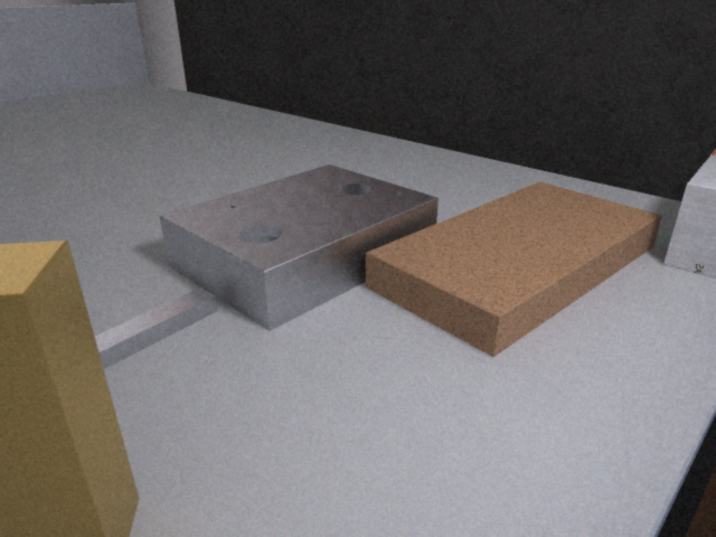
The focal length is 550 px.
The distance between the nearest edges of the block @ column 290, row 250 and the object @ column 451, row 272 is 0.8 cm.
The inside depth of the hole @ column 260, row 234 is 0.9 cm.
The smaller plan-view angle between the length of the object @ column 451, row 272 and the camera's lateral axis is 42 degrees.
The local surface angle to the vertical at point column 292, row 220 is 90 degrees.
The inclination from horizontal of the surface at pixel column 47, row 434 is 90 degrees.
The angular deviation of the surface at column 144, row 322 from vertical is 89 degrees.
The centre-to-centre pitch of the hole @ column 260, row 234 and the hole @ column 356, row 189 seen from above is 12.8 cm.
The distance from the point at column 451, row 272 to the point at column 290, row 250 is 12.2 cm.
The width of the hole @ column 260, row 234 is 3.4 cm.
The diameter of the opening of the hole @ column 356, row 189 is 3.2 cm.
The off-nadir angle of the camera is 62 degrees.
